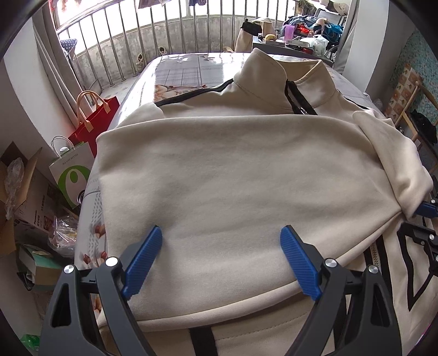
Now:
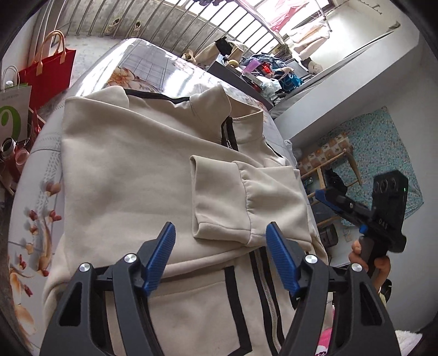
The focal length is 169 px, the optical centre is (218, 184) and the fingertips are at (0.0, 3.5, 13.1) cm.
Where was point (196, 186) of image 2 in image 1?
[276, 176]
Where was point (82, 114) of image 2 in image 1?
[113, 145]
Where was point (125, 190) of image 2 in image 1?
[178, 212]
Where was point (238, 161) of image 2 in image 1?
[323, 127]
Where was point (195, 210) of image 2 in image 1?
[281, 213]
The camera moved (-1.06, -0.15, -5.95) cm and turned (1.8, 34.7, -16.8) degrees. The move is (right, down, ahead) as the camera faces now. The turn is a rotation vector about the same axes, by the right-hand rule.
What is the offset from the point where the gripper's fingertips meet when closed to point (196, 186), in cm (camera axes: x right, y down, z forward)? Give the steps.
Match in image 1: (276, 176)
Lens distortion: small
Corrected for the turn = (276, 176) rotated by (-1.8, -34.7, 16.8) degrees = (171, 183)
Disparity in x = 171 - 196 = -25 px
Pixels from centre = 171 - 218 = -47 px
Depth = (focal length * move right - pixels from centre * move ahead) / disparity = (169 * (-1.06) - (-47) * (-5.95)) / (-25) = (-179.14 - 279.65) / (-25) = -458.79 / (-25) = 18.4 cm
Right of the camera = (x - centre x) * depth / focal length = (196 - 218) * 18.4 / 169 = -2.4 cm
Down from the camera = (y - centre y) * depth / focal length = (186 - 184) * 18.4 / 169 = 0.2 cm
From the fingertips = (right, down, depth) - fingertips = (-2.4, 0.2, 18.4) - (0.0, 3.5, 13.1) = (-2.4, -3.3, 5.3) cm
Between the fingers? no
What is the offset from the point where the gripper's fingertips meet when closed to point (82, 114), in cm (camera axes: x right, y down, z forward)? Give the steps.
Match in image 1: (113, 145)
Lens distortion: too large to triangulate
Estimated depth ~ 12.5 cm
Right of the camera ~ -14.7 cm
Down from the camera ~ -7.6 cm
From the fingertips = (right, down, depth) - fingertips = (-14.7, -7.6, 12.5) - (0.0, 3.5, 13.1) = (-14.7, -11.1, -0.6) cm
Between the fingers? no
